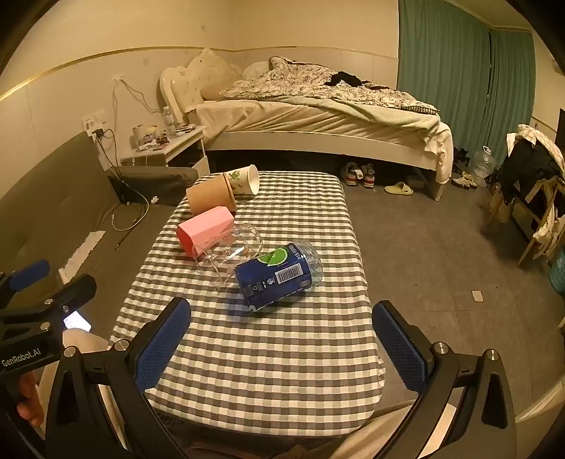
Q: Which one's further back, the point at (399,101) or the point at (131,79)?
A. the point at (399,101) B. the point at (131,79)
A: A
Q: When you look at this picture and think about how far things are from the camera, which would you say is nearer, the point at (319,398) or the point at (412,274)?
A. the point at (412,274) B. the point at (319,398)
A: B
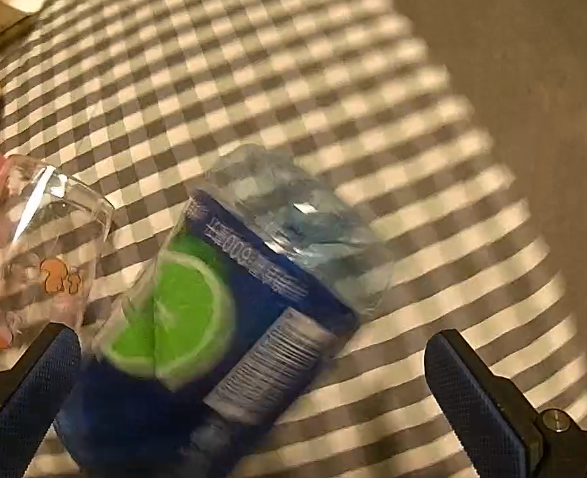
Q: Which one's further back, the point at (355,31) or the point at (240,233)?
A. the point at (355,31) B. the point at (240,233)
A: A
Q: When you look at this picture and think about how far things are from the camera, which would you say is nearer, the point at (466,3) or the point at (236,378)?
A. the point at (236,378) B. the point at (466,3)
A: A
